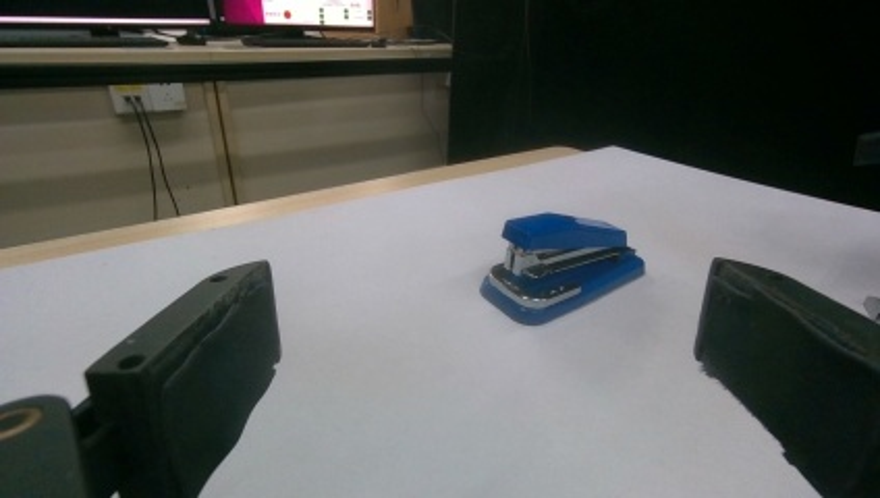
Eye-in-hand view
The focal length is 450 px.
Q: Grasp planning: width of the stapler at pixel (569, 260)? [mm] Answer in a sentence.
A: The width of the stapler at pixel (569, 260) is 68 millimetres.
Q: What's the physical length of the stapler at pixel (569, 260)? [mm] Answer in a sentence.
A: The longest visible dimension of the stapler at pixel (569, 260) is 111 millimetres.
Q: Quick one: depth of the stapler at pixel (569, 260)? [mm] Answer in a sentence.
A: From where the picture was taken, the stapler at pixel (569, 260) is about 317 millimetres away.
